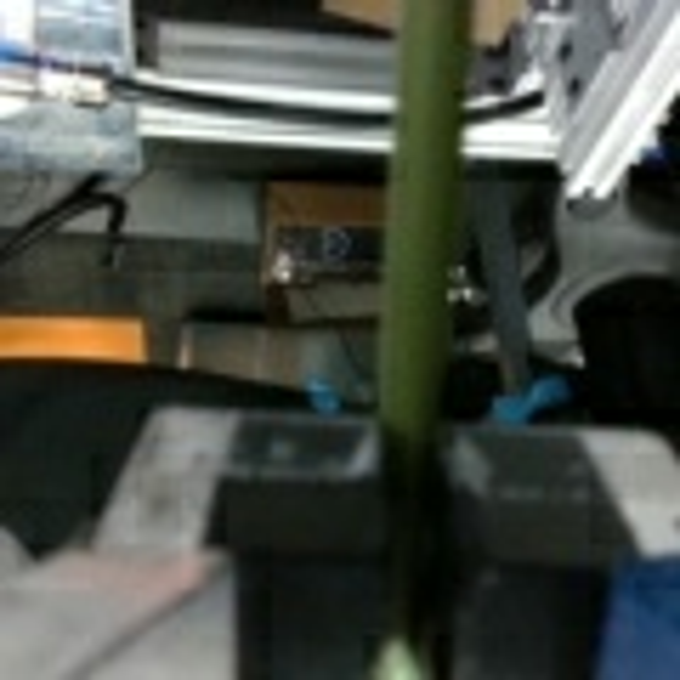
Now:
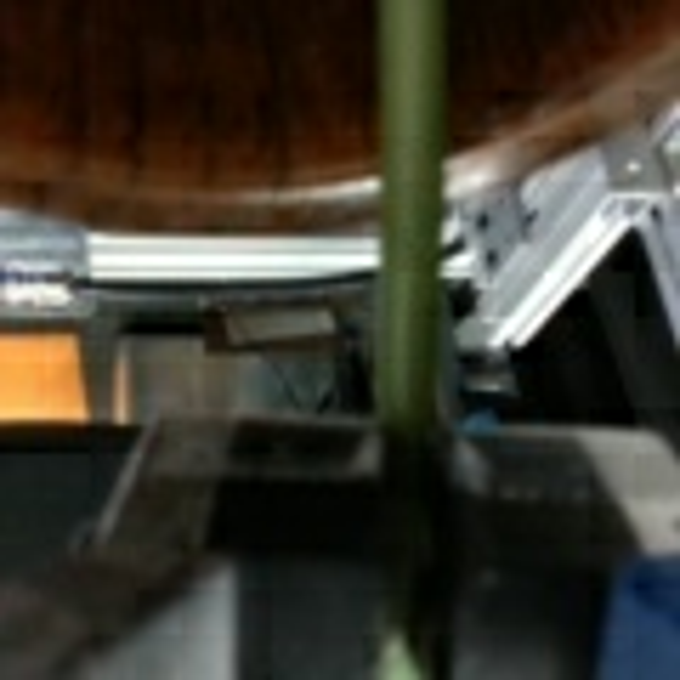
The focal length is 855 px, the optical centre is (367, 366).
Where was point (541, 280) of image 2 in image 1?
[632, 90]
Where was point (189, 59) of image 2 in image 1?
out of view
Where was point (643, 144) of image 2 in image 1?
out of view
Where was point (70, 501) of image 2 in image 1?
[120, 438]
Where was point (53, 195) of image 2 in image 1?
out of view
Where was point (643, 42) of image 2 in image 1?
out of view
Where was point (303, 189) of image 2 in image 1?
out of view
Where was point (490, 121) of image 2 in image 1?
out of view
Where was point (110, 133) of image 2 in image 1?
out of view
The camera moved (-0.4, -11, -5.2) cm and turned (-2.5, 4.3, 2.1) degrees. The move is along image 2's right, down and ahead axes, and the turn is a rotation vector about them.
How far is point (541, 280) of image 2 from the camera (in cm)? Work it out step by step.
In image 1: (632, 90)
Lens distortion: small
Without the rotation = (632, 90) rotated by (2.5, -4.3, -2.1) degrees = (556, 46)
Disparity in y = 46 − 280 = -234 px
Pixels from centre = 46 − 366 = -320 px
Depth = (focal length × move down − pixels from centre × move ahead) ÷ disparity = (855 × (-11) − (-320) × (-5.2)) ÷ (-234) = (-9405 − 1664) ÷ (-234) = -11069 ÷ (-234) = 47.3 cm
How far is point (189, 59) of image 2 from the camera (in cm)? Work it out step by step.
In image 1: out of view, so can't triangulate
Depth by eye ≈ 7.6 cm
